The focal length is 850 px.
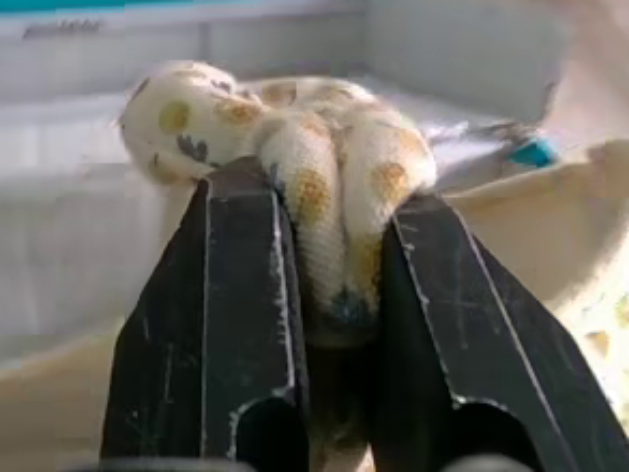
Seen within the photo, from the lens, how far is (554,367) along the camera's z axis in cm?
6.9

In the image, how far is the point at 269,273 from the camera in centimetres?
7.2

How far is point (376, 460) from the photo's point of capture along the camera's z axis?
0.265ft

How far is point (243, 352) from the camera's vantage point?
0.213 feet

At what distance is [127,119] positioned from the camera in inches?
4.67

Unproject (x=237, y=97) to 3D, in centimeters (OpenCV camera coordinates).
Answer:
(-1.0, -1.8, 10.6)

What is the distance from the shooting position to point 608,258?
0.128m

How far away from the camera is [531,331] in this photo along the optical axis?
0.235ft

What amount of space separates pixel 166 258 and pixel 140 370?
0.041 feet

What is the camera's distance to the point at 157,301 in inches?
2.78

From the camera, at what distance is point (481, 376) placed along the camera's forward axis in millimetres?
66

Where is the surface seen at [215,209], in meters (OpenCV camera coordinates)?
(-0.009, -0.003, 0.079)

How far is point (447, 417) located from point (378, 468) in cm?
1.7

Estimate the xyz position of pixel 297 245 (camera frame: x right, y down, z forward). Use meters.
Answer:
(-0.002, 0.001, 0.082)
